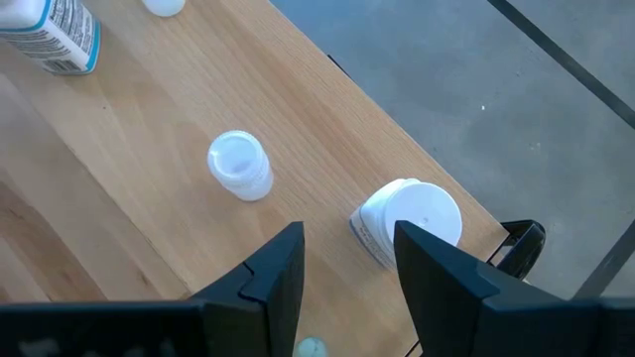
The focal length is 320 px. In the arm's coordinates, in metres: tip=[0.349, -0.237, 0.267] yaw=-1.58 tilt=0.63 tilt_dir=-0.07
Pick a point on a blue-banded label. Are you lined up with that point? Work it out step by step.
Blue-banded label: at (45, 31)
Going straight down, the gripper lands at: (330, 251)
Gap right in the image ≈ -0.185 m
Gap up in the image ≈ 0.133 m
Image right, in the arm's axes = (cos(yaw), sin(yaw)) = (cos(-1.58), sin(-1.58)) = (-0.009, -1.000)
Image up, in the arm's axes = (-sin(yaw), cos(yaw)) = (1.000, -0.009)
Move = gap right × image right + gap up × image up = -0.185 × (-0.009, -1.000) + 0.133 × (1.000, -0.009) = (0.135, 0.184) m
Goal = tip + move = (0.349, -0.237) + (0.135, 0.184) = (0.484, -0.053) m
Length of the move = √(0.135² + 0.184²) = 0.228 m
Lined up (within 0.02 m)? 0.228 ≥ 0.02, so no
